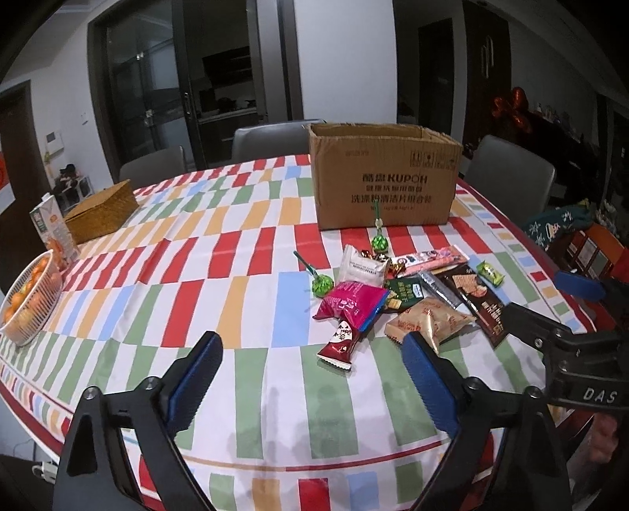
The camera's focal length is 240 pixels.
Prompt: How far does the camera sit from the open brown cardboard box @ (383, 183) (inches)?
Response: about 12.7 in

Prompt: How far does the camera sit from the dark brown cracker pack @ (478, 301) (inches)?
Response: about 9.2 in

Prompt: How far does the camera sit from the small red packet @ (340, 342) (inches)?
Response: about 8.4 in

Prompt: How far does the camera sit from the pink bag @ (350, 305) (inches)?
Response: about 8.8 in

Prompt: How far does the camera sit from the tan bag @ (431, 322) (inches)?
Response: about 7.7 in

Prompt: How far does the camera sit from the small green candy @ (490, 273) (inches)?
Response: about 10.4 in

